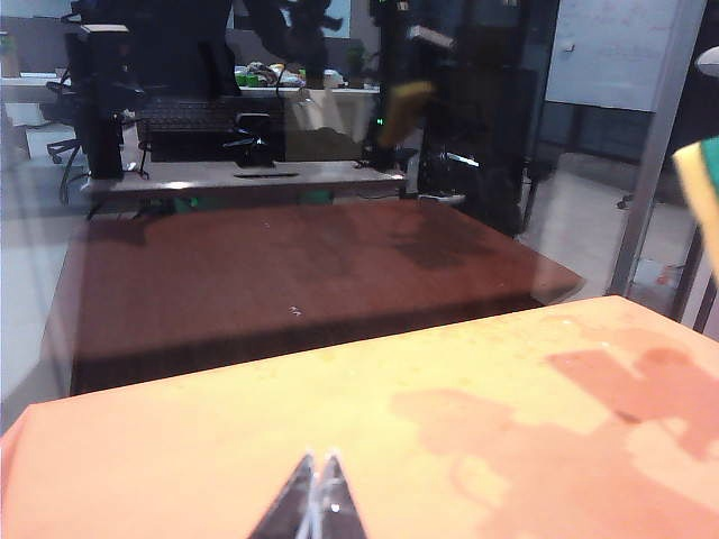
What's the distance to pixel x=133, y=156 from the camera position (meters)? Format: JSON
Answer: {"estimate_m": 1.076}
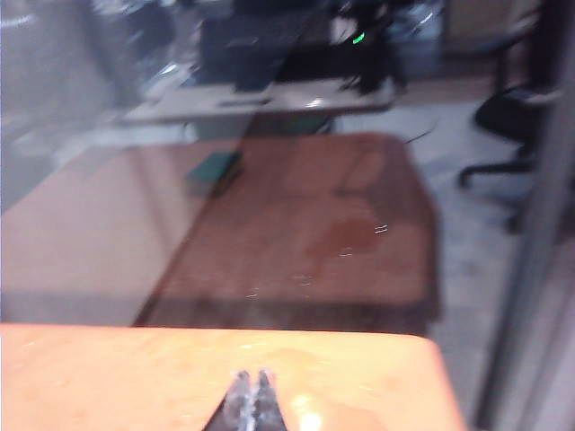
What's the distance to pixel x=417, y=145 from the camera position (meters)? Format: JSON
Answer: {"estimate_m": 2.317}
